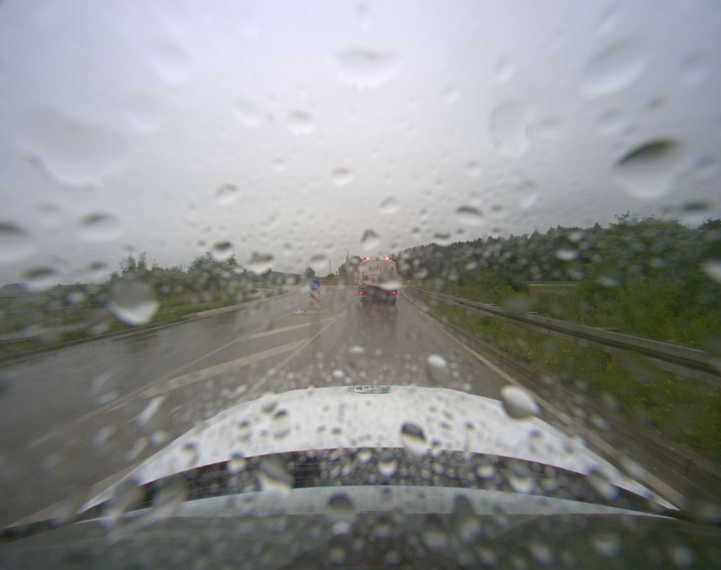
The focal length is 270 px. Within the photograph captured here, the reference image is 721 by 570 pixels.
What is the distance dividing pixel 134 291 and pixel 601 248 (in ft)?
81.4

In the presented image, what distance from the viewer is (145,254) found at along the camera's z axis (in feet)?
60.4

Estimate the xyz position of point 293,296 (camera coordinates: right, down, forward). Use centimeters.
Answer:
(-367, 67, 1377)

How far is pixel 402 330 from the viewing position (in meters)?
16.7

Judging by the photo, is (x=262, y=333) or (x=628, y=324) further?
(x=262, y=333)

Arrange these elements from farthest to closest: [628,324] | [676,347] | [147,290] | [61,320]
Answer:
[147,290] → [61,320] → [628,324] → [676,347]

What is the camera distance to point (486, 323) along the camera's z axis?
26.1ft

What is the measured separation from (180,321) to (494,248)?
138ft

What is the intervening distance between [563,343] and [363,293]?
12.4m

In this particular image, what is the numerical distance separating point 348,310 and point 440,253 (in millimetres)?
66116

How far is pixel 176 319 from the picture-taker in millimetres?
12119

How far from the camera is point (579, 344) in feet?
12.8

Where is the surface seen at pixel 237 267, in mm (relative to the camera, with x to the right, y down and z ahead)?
(-16758, -2038, 35257)

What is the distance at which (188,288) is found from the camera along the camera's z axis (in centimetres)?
2848

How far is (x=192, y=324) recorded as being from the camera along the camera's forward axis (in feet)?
46.5

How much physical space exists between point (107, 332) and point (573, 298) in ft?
49.2

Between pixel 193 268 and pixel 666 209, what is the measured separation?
57706 mm

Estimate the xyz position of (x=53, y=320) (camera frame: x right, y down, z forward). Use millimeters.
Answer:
(-12861, 1511, 11115)

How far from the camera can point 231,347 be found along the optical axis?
6539mm

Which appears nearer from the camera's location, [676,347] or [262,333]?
[676,347]

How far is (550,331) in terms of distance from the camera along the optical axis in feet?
15.0

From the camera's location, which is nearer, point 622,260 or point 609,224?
point 622,260

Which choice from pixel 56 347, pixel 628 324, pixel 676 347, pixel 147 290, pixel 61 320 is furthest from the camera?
pixel 147 290
